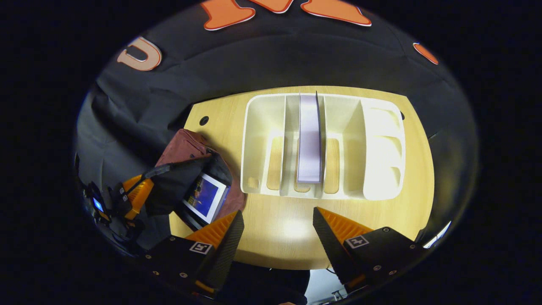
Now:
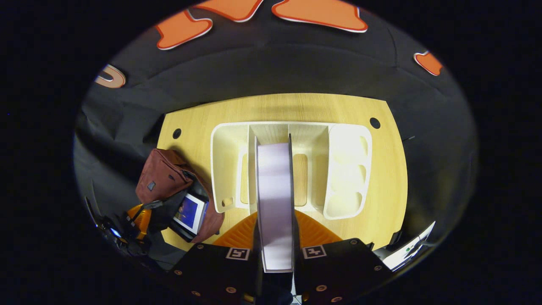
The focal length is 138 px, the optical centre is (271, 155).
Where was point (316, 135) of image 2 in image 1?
[347, 117]
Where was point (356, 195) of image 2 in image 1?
[394, 171]
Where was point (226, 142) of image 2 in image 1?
[259, 120]
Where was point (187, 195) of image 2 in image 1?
[206, 176]
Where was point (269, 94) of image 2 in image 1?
[298, 85]
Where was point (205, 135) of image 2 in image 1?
[233, 122]
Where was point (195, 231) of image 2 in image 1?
[209, 220]
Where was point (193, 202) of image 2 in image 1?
[213, 185]
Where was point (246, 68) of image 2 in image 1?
[280, 54]
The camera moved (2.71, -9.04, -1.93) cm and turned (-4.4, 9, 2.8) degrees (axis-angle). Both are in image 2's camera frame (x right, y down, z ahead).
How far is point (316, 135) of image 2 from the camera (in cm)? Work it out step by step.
In image 1: (347, 117)
Lens distortion: too large to triangulate
Estimated depth ≈ 31.3 cm
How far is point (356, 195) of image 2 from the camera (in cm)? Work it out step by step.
In image 1: (394, 171)
Lens distortion: too large to triangulate
Estimated depth ≈ 25.2 cm
